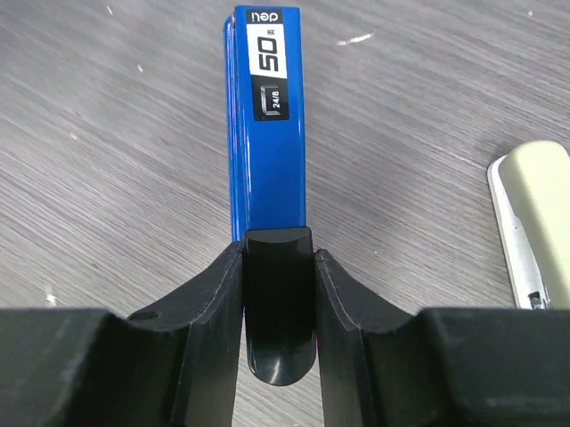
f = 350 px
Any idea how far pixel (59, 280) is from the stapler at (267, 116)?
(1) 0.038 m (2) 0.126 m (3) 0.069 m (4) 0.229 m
4
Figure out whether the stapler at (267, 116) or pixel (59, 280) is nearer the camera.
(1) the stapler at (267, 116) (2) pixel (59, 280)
1
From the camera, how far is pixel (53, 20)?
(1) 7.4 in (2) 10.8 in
2
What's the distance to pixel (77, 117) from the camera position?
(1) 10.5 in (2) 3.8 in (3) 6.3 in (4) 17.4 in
1
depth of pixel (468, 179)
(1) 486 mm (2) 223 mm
2
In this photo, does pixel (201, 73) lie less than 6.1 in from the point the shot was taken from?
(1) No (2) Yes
1
